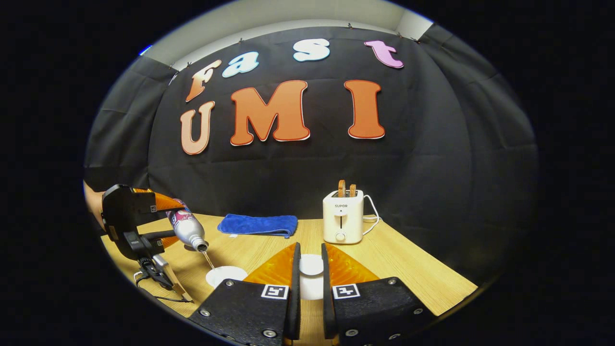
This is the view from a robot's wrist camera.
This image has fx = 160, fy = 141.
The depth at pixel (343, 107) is 55.7 centimetres.
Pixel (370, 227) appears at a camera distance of 51.9 centimetres.
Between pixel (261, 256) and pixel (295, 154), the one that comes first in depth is pixel (261, 256).
